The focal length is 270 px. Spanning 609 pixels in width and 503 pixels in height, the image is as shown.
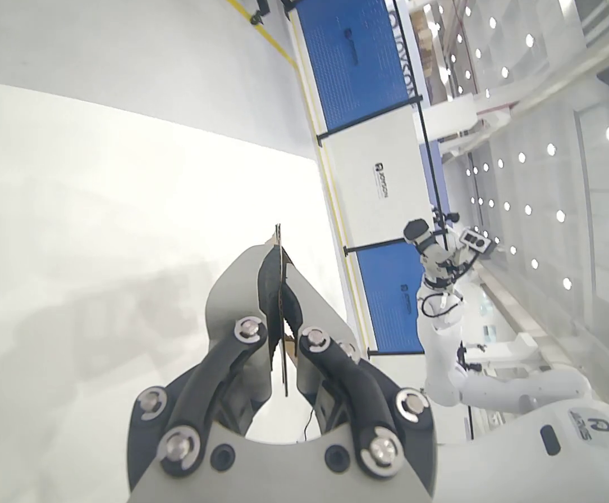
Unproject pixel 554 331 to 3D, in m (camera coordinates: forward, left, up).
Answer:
(5.464, -5.112, -1.613)

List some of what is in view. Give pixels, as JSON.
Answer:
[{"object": "carton", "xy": [283, 360]}]

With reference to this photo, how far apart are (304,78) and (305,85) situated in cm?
10.5

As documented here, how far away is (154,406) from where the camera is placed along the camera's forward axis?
0.211ft

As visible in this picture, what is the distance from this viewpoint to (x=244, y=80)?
1922 millimetres

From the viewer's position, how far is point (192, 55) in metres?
1.424

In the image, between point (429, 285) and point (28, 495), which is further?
point (429, 285)

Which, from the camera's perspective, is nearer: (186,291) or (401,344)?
(186,291)

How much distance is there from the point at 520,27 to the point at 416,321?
4888mm

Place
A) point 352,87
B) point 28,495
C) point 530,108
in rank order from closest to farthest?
point 28,495 → point 352,87 → point 530,108

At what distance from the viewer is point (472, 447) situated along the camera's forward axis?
20.63 inches

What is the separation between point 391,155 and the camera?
3136mm

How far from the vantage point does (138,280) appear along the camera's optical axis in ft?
0.808

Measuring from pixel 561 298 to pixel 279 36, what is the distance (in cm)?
672.8

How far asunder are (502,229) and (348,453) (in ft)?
26.790

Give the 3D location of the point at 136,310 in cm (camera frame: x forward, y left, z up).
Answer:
(23.8, 15.9, -5.5)

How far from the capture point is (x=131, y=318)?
23.0cm

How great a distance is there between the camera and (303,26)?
3.212 m
